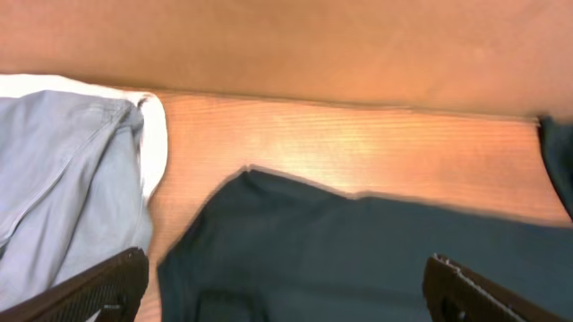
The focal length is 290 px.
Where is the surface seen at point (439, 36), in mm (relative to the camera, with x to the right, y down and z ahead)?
(181, -150, 344)

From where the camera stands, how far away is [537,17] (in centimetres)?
32.4

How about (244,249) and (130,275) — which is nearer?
(130,275)

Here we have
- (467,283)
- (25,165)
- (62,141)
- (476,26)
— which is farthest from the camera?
(476,26)

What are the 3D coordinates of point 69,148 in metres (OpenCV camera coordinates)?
(-0.204, -0.012, 0.269)

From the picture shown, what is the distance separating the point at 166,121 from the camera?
0.420 metres

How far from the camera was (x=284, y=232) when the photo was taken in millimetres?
400

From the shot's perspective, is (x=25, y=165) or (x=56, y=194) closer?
(x=56, y=194)

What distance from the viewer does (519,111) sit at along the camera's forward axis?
532 millimetres

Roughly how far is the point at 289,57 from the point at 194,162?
0.192 metres

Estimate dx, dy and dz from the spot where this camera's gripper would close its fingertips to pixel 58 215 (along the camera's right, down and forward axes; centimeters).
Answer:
(-20.3, 1.4, 16.1)

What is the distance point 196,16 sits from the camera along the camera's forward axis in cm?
30.3

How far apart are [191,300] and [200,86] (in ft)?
0.959

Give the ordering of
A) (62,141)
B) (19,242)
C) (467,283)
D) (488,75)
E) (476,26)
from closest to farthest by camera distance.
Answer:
(467,283) < (19,242) < (62,141) < (476,26) < (488,75)

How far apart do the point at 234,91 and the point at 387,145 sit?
25.8cm

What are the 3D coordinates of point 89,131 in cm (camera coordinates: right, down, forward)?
(-19.2, -2.9, 28.0)

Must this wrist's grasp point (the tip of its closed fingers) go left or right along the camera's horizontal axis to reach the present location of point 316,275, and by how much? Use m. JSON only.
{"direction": "right", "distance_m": 0.040}

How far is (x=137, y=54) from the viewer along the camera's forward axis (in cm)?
35.7

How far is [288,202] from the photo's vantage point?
0.414m

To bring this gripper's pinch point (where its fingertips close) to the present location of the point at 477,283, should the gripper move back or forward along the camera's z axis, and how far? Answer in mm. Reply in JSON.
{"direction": "back", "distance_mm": 24}

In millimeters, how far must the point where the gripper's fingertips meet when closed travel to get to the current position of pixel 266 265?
306

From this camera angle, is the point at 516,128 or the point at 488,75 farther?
the point at 516,128

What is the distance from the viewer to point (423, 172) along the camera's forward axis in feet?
1.538

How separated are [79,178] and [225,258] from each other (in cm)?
19.1

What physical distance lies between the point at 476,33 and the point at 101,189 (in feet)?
1.488

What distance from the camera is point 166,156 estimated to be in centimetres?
36.6

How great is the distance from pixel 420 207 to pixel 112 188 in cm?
41.6
